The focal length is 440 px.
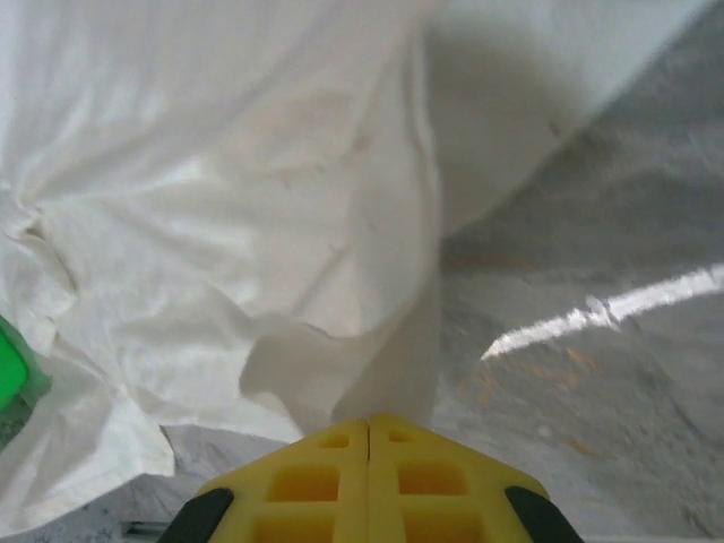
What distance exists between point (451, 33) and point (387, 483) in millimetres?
121

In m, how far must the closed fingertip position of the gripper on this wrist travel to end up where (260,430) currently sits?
0.228

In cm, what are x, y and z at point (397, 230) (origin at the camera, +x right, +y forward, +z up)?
(1.3, 16.8, 1.6)

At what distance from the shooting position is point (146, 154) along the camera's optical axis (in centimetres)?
23.1

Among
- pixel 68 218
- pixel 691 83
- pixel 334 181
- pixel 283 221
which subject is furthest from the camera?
pixel 68 218

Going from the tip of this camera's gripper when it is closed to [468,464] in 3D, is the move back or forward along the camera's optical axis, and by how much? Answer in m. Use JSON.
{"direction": "back", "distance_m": 0.024}

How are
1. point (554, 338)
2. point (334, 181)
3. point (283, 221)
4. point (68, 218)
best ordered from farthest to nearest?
point (68, 218) → point (283, 221) → point (334, 181) → point (554, 338)

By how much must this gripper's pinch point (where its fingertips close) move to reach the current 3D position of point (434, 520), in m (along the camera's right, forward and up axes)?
(0.009, -0.035, 0.002)

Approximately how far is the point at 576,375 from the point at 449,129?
95mm

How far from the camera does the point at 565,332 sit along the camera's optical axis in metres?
0.149

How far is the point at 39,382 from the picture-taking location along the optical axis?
1.925 feet

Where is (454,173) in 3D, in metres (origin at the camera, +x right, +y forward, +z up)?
(0.030, 0.146, 0.033)

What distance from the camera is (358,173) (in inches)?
6.57

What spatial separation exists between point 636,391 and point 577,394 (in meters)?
0.019

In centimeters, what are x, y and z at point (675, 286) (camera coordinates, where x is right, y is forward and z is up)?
(8.9, 12.5, -0.4)

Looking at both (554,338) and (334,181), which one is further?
(334,181)

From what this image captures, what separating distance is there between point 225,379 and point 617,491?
0.750ft

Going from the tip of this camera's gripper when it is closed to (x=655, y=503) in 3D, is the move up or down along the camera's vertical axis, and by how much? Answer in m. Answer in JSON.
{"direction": "down", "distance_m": 0.049}

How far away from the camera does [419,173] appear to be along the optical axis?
15.3cm

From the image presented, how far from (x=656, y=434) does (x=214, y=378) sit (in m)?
0.255

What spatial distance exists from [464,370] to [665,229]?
3.54 inches

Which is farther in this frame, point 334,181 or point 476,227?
point 334,181

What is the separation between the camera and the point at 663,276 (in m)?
0.126

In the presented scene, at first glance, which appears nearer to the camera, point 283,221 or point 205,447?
point 283,221

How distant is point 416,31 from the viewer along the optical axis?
0.133m

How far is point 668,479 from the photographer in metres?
0.152

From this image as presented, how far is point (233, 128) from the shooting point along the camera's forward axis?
0.191 meters
